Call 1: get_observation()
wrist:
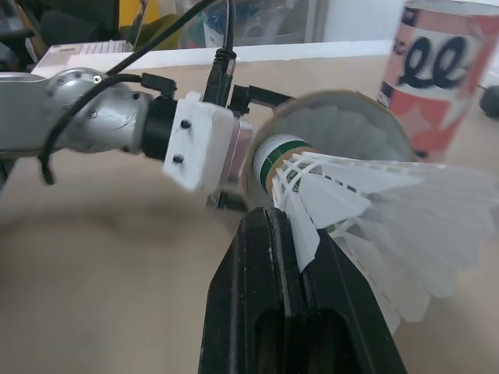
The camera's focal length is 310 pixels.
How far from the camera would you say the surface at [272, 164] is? about 0.137 m
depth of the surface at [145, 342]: about 0.183 m
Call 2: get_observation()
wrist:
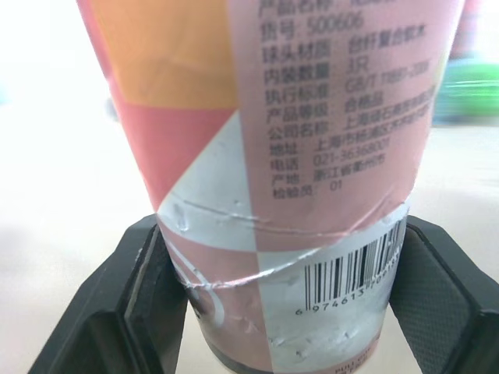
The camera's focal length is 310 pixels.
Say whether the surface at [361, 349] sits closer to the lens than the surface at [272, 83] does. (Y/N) N
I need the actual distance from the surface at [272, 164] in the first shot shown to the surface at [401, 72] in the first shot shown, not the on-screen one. about 0.166 m
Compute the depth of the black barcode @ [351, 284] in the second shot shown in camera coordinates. about 0.060 m
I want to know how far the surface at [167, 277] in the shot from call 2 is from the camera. about 0.067 m
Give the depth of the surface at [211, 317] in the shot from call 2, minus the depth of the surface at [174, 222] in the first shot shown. -0.192 m
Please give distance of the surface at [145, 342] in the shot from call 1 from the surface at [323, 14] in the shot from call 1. about 1.324 m
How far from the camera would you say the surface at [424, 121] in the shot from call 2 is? about 0.056 m
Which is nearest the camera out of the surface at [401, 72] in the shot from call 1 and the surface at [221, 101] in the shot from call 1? the surface at [221, 101] in the shot from call 1
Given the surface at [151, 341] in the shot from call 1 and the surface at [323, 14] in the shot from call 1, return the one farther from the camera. the surface at [323, 14] in the shot from call 1
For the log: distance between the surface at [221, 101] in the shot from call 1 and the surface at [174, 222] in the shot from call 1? about 0.119 m
